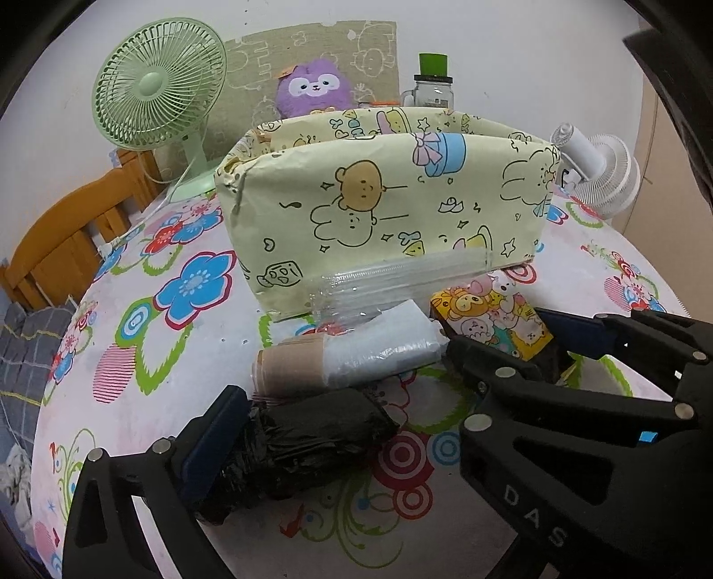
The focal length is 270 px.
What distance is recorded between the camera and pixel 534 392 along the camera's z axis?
0.205ft

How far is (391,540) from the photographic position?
0.084 m

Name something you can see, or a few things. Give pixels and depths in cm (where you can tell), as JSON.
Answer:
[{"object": "green fan", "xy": [158, 85]}, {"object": "cartoon-print box", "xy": [388, 209], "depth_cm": 11.9}, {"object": "wooden chair", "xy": [67, 236]}]

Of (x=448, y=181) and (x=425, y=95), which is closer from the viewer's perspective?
(x=448, y=181)

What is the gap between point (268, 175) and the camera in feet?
0.305

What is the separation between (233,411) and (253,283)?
70mm

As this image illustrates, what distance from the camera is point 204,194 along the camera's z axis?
0.357m

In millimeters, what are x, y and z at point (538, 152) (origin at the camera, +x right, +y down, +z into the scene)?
(100, -90, 110)

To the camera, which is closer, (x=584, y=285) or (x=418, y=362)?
(x=418, y=362)

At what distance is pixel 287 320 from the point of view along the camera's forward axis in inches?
6.56

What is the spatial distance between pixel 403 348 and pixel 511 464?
8.4 centimetres

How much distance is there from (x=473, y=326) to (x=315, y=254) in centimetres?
8.4

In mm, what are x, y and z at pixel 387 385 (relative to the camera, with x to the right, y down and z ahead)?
(14, 37, 133)

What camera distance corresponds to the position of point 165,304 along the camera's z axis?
0.188m

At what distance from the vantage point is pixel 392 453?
0.110 metres

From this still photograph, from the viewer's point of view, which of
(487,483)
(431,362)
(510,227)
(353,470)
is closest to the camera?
(487,483)

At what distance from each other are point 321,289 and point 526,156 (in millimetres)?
136

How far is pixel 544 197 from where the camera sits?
0.136 metres
